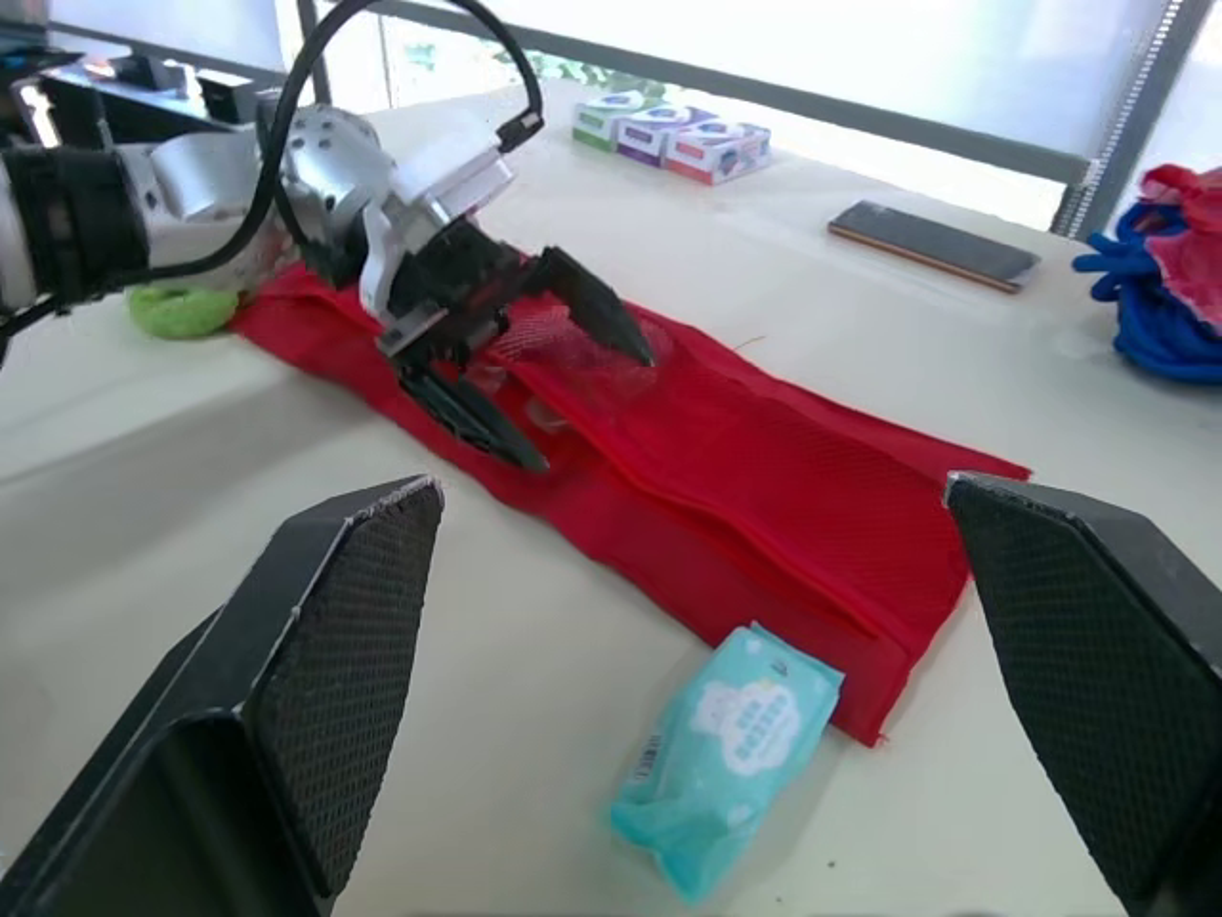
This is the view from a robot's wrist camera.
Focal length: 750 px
Does the teal packet at (739, 730) measure less than 2 centimetres from side to side?

No

What would the teal packet at (739, 730) measure tip to tip?

Approx. 8.4 centimetres

